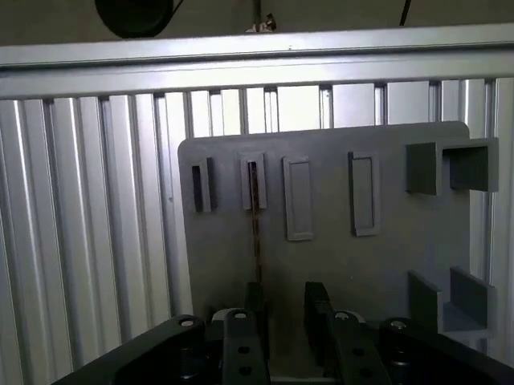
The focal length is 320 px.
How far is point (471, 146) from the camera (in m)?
0.187
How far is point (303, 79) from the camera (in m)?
0.222
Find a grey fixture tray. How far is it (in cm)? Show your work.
Pixel: (347, 224)
Edge pixels: (189, 261), (468, 241)
Span in the image = √((468 − 189)² + (261 − 241)²) = 280 px
Real span ≈ 20.4 cm
Distance from the camera = focal length × real span ÷ span in the image = 320 × 20.4 ÷ 280 = 23.3 cm
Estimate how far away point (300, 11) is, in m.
0.963
